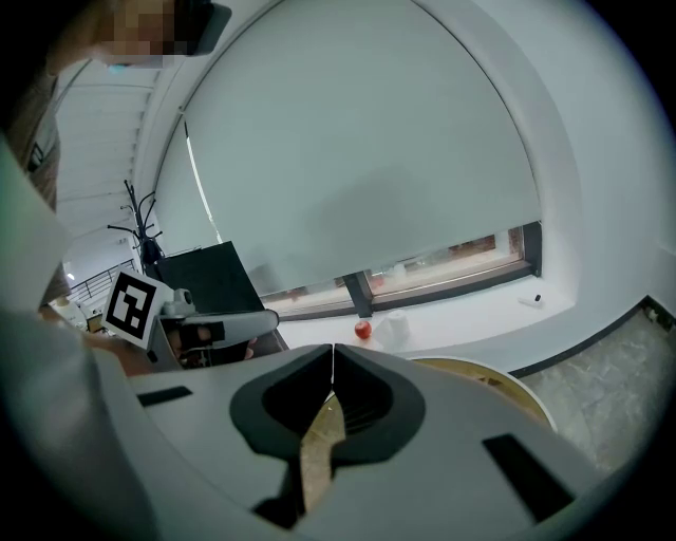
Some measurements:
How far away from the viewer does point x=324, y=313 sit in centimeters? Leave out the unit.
103.7
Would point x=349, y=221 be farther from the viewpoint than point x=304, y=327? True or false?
False
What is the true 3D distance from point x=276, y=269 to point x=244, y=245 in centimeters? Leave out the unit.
28.1
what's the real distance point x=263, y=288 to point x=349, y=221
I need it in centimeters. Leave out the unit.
72.6
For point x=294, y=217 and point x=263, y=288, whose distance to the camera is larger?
point x=263, y=288
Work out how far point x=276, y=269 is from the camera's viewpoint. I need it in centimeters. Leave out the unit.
89.9
